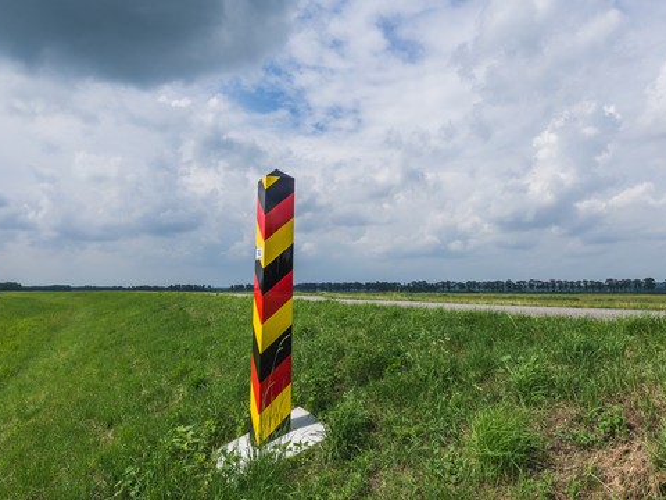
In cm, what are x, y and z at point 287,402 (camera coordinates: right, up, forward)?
(-48, -162, 519)

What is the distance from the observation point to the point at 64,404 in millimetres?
10063

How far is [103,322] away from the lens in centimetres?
2624

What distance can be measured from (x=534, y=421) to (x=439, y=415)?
90 cm

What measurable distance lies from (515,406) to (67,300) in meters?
76.2

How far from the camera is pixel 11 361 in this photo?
59.7 ft

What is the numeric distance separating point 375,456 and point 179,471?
192 centimetres

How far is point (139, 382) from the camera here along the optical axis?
9823 millimetres

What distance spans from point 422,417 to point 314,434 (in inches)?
43.3

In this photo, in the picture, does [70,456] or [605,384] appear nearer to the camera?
[605,384]

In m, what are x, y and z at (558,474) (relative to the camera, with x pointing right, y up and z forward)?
(1.67, -1.66, 3.65)

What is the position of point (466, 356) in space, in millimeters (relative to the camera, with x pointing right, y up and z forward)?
(1638, -1308, 6028)

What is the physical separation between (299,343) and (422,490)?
16.6 feet

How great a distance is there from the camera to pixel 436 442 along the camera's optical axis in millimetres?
4278

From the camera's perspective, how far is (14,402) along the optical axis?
38.3 feet

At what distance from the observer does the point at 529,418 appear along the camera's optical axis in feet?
13.9

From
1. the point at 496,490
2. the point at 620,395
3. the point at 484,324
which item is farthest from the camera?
the point at 484,324

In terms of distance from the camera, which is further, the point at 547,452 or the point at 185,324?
the point at 185,324

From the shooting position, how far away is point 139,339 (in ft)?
52.5

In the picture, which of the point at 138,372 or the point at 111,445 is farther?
the point at 138,372

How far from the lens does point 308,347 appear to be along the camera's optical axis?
795 cm

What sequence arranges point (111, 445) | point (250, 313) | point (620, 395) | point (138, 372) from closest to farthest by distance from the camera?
point (620, 395) < point (111, 445) < point (138, 372) < point (250, 313)

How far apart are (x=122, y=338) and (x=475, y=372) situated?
14964 millimetres
